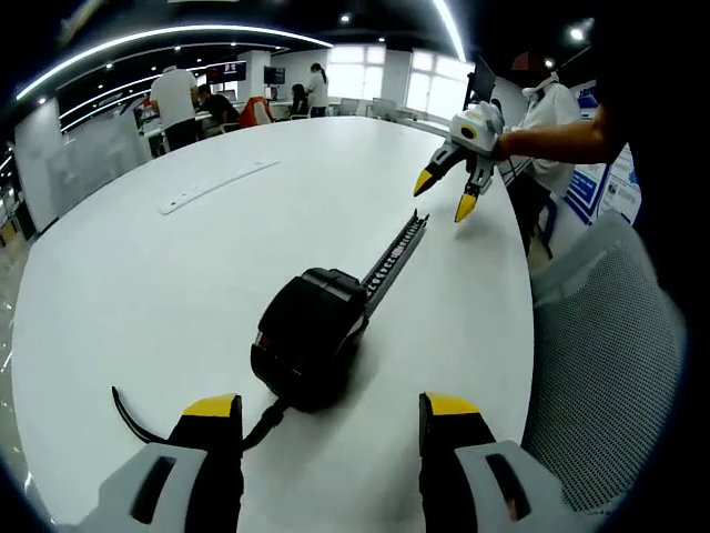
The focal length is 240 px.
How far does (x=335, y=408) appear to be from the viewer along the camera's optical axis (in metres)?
0.158

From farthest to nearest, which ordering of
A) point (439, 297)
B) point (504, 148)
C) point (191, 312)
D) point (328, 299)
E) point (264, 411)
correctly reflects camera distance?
point (504, 148), point (439, 297), point (191, 312), point (264, 411), point (328, 299)

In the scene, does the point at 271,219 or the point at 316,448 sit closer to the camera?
the point at 316,448

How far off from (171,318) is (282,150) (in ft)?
1.904

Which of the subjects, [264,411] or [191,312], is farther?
[191,312]

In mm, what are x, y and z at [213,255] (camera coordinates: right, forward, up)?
(-159, 257, 32)

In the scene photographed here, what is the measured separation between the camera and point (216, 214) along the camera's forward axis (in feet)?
1.058

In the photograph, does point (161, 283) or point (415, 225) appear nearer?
point (161, 283)

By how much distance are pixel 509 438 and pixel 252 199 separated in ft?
1.547

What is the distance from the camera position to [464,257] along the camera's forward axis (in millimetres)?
307

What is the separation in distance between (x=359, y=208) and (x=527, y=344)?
0.316 metres

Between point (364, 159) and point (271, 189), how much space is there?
1.030 feet

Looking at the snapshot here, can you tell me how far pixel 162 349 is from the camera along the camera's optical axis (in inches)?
6.51

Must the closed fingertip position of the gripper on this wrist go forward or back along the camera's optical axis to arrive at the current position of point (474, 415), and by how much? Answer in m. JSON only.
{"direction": "back", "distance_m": 0.043}

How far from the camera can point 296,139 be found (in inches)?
28.10

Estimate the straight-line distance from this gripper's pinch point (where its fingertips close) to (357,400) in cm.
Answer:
5.8

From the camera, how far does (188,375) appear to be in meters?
0.155

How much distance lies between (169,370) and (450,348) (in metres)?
0.261

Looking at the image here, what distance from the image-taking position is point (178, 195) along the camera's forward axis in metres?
0.369

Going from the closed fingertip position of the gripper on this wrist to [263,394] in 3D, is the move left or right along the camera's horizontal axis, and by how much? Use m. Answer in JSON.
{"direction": "left", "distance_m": 0.064}

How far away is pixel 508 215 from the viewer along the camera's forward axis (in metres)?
0.465

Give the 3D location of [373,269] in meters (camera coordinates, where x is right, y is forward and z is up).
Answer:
(0.033, 0.253, 0.013)

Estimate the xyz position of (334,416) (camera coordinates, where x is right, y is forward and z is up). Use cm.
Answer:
(-0.6, 15.3, -9.9)

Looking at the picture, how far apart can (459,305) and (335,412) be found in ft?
0.577

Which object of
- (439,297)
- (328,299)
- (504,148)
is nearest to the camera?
(328,299)

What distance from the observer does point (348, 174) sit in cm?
47.6

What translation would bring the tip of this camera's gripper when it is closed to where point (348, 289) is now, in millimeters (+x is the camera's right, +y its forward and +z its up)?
(0, 12, 54)
